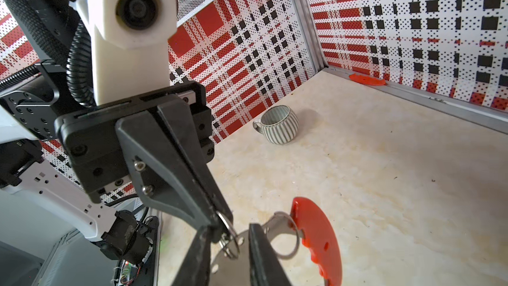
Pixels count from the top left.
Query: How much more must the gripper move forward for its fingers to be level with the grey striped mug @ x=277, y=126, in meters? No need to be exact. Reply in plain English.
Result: The remaining forward travel before the fingers are even with the grey striped mug @ x=277, y=126 is 0.40 m.
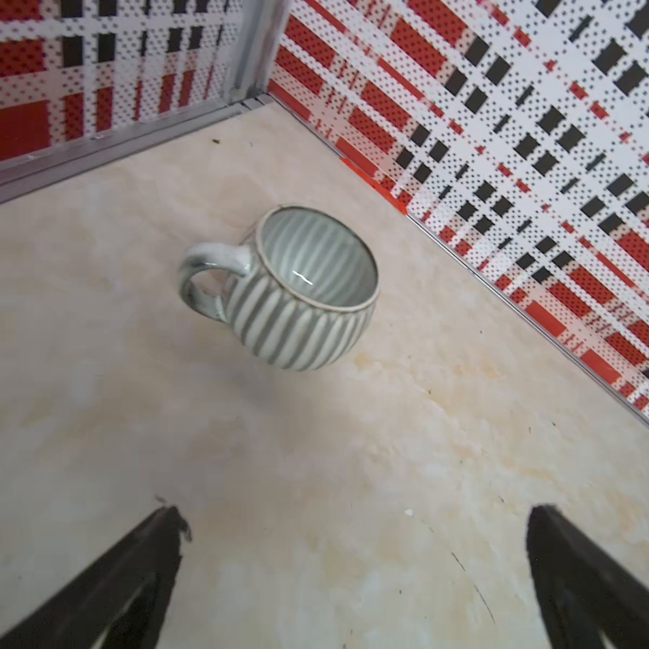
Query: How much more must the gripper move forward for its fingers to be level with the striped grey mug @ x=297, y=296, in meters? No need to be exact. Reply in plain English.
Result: The remaining forward travel before the fingers are even with the striped grey mug @ x=297, y=296 is 0.13 m.
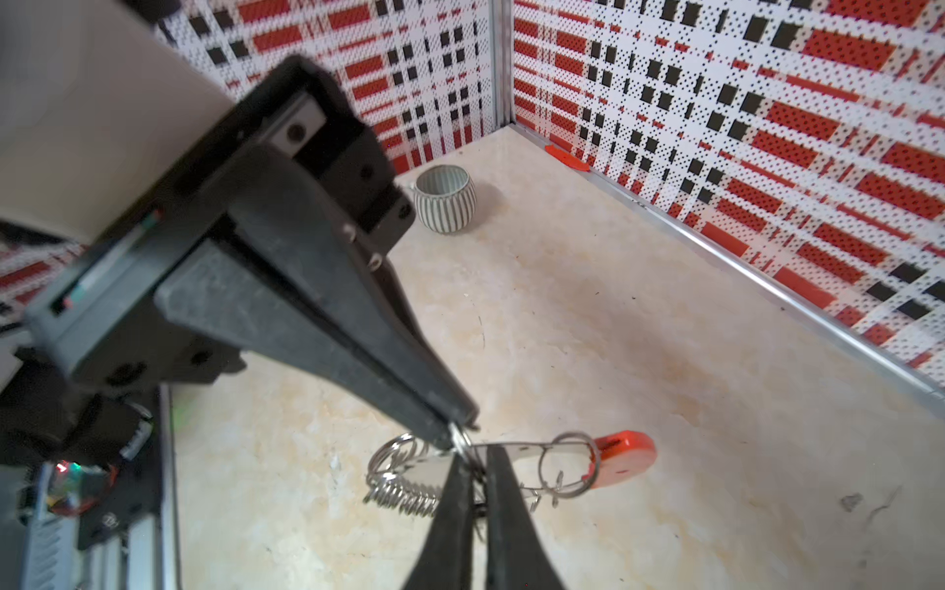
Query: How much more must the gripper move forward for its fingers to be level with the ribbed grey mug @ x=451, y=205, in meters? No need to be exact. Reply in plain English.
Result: The remaining forward travel before the fingers are even with the ribbed grey mug @ x=451, y=205 is 0.44 m.
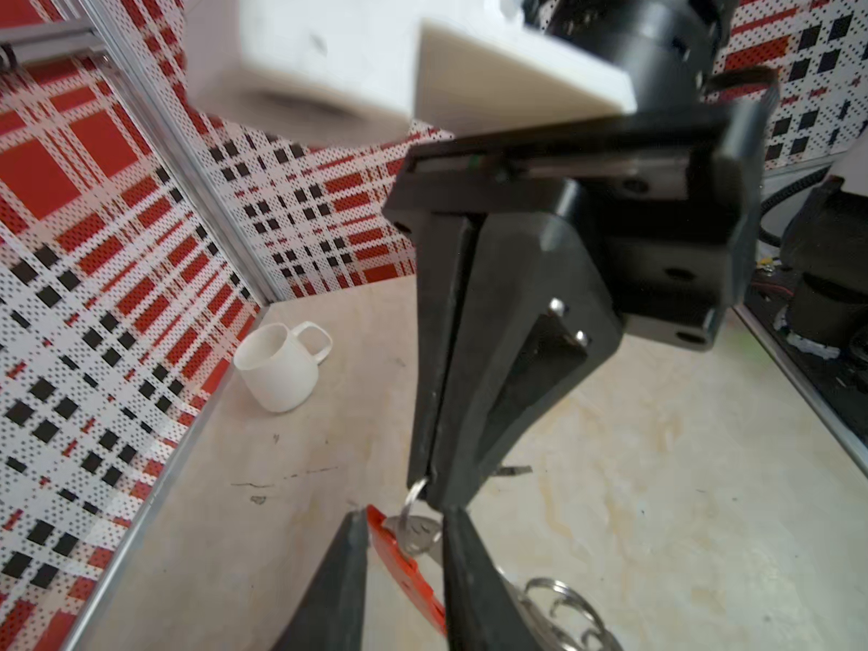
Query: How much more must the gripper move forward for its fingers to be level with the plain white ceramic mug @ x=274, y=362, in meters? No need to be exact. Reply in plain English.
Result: The remaining forward travel before the fingers are even with the plain white ceramic mug @ x=274, y=362 is 0.34 m.
